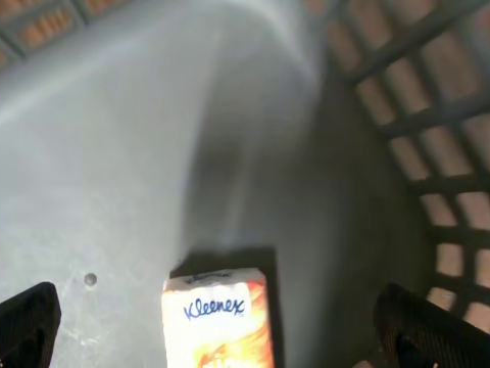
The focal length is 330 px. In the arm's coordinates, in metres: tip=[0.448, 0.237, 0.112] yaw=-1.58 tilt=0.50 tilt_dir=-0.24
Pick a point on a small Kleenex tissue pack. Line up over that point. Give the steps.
Small Kleenex tissue pack: at (218, 313)
Where the gripper would land: (193, 250)
Offset right in the picture ≈ 0.010 m
Offset up in the picture ≈ -0.025 m
Picture right, in the arm's axes = (cos(yaw), sin(yaw)) = (cos(-1.58), sin(-1.58)) = (-0.009, -1.000)
Picture up, in the arm's axes = (-sin(yaw), cos(yaw)) = (1.000, -0.009)
Move = offset right * picture right + offset up * picture up = 0.010 * (-0.009, -1.000) + (-0.025) * (1.000, -0.009) = (-0.025, -0.010) m
Goal = tip + move = (0.448, 0.237) + (-0.025, -0.010) = (0.423, 0.227) m
Distance to move = sqrt((-0.025)^2 + (-0.010)^2) = 0.027 m
Lined up before moving (within 0.02 m)? 0.027 >= 0.02, so no
